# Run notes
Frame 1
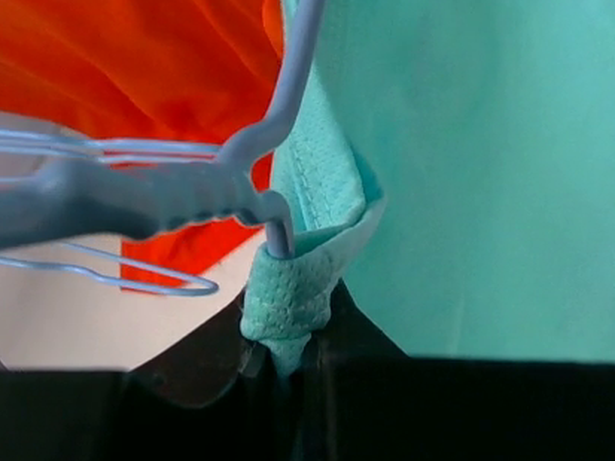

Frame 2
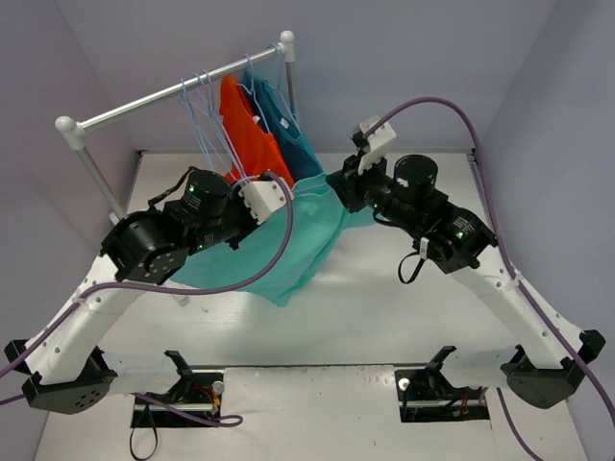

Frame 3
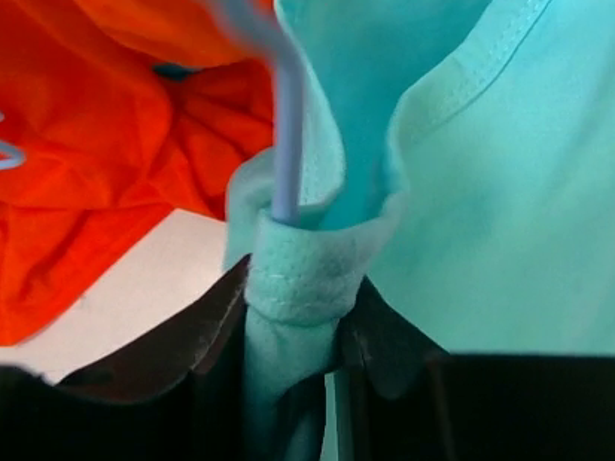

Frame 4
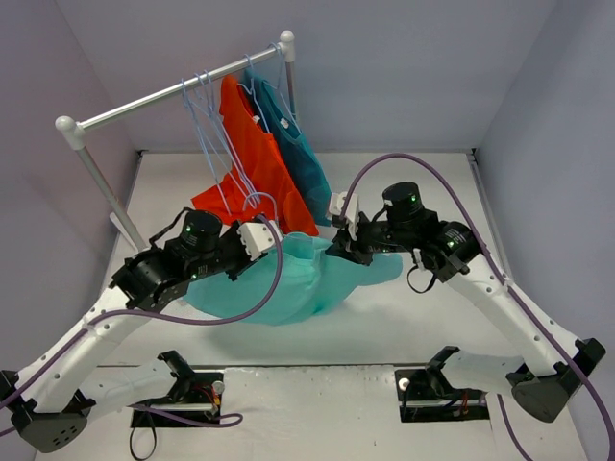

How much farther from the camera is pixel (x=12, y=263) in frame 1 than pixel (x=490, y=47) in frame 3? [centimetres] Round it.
59cm.

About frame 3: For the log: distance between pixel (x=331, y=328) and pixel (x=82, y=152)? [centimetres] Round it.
41cm.

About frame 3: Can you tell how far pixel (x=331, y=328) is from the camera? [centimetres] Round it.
10cm.

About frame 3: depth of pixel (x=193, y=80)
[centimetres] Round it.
45cm.

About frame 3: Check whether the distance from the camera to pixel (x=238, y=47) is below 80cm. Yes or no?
Yes.

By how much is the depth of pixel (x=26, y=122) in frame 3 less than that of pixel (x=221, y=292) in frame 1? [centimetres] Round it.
17cm.

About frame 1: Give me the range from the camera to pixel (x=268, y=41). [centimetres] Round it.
34cm.

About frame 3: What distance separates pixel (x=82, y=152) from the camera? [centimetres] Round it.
46cm.

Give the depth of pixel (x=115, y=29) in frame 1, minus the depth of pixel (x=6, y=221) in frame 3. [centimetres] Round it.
-19cm.

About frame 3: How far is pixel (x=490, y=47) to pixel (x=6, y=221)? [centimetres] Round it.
48cm.

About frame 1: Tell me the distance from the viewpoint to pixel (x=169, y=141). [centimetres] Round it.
58cm.

